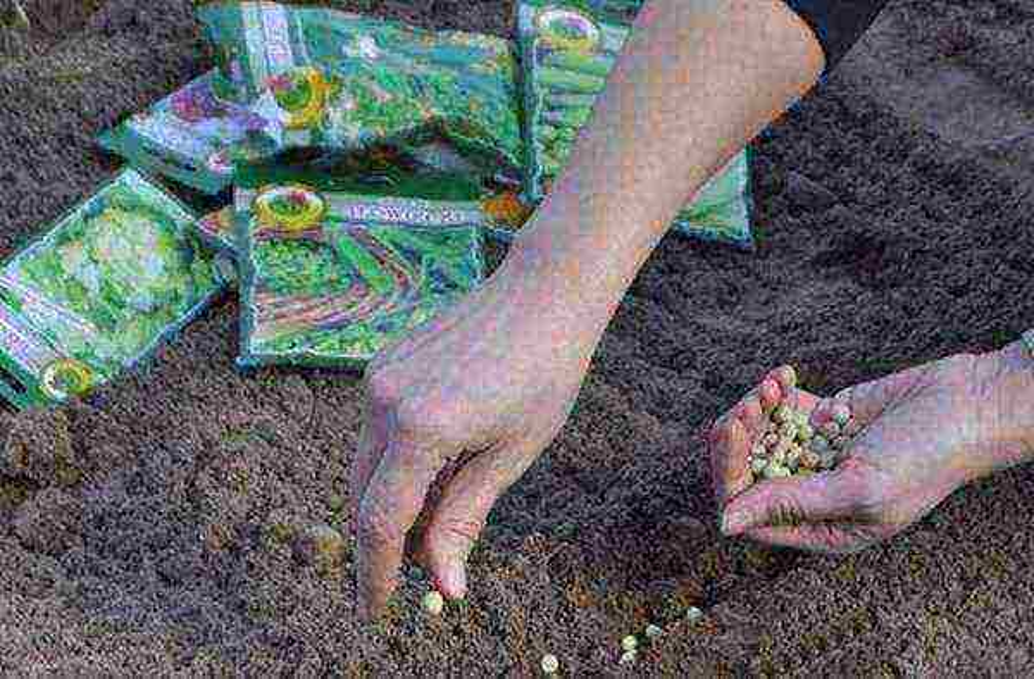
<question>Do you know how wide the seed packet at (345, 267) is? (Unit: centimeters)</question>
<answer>About 10.5 cm.</answer>
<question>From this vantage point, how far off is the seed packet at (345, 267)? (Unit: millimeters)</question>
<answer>About 907 mm.</answer>
